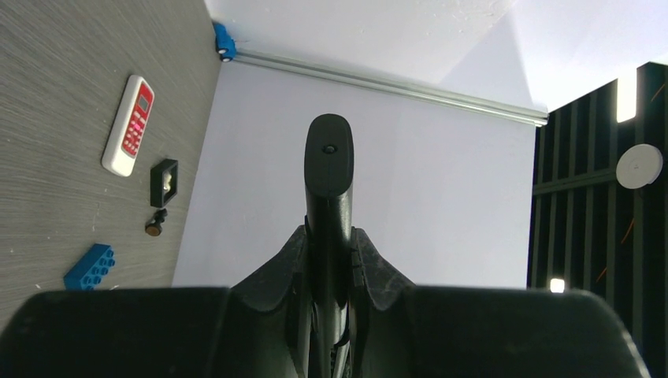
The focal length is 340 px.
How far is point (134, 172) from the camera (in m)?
0.511
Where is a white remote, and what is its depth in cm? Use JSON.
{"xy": [128, 127], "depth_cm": 44.5}
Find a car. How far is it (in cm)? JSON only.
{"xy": [226, 47], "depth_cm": 81.4}
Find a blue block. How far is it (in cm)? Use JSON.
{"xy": [82, 279], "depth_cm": 39.4}
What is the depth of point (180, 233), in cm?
78.9
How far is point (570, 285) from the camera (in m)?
2.138
